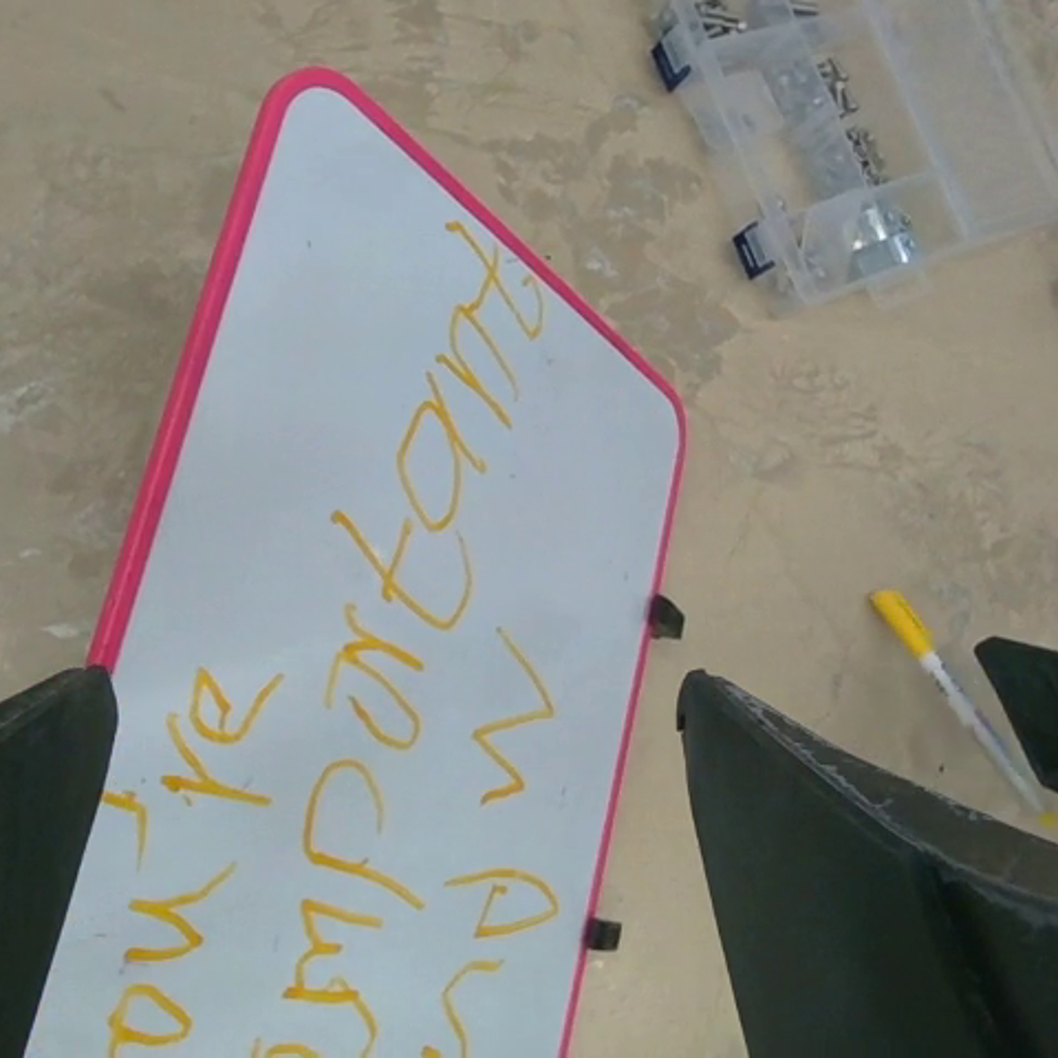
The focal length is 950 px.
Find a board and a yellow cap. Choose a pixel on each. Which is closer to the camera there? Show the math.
Board: at (371, 638), depth ~ 31.3 cm
Yellow cap: at (884, 600), depth ~ 52.8 cm
Depths: 31.3 < 52.8
Answer: board
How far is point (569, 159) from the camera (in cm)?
51.5
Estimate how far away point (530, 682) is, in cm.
38.2
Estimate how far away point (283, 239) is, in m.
0.277
